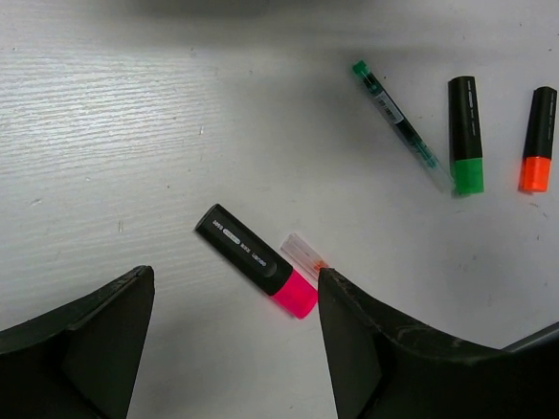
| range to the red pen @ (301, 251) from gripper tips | 14.3 cm |
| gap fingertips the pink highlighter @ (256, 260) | 11.0 cm |
